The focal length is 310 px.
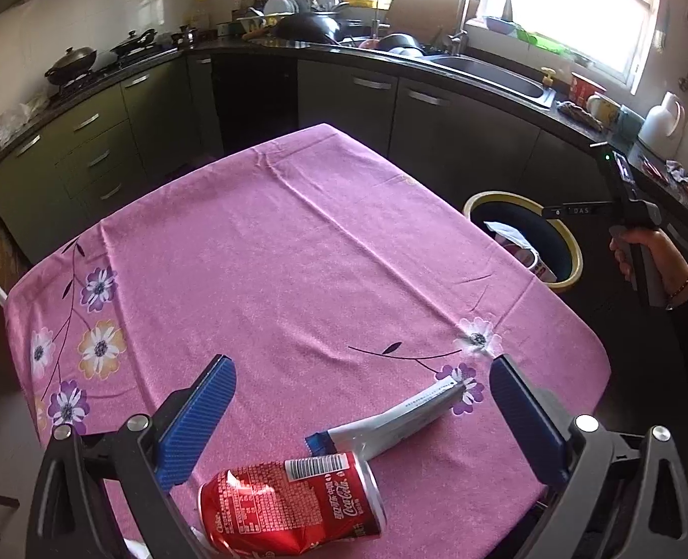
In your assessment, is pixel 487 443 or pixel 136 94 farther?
pixel 136 94

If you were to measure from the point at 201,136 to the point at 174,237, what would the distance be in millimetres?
1599

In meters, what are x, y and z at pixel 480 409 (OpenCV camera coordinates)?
(0.116, 0.113, 0.234)

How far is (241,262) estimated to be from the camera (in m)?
0.329

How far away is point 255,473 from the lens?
0.162 m

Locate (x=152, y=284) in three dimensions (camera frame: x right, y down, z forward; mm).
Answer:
(-218, 7, 305)

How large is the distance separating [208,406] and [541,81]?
1.311m

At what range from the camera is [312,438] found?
0.209 meters

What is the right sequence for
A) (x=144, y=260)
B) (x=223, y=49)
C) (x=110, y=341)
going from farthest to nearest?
(x=223, y=49)
(x=144, y=260)
(x=110, y=341)

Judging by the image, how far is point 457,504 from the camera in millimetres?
183

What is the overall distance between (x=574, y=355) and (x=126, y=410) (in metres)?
0.454

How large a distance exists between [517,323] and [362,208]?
0.766 ft

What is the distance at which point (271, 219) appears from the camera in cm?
37.2

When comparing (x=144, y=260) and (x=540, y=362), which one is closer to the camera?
(x=540, y=362)

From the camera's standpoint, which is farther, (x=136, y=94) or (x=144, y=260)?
(x=136, y=94)

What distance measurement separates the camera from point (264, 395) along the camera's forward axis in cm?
24.0

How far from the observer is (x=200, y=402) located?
86 mm

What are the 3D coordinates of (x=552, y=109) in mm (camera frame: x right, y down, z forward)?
(531, -440, 575)

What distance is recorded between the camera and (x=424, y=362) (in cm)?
26.2

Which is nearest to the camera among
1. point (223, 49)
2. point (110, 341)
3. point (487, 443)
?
point (487, 443)

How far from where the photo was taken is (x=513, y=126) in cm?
60.4

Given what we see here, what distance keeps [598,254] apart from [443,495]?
2.615 ft

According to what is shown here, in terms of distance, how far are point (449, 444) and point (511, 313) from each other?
0.157 metres
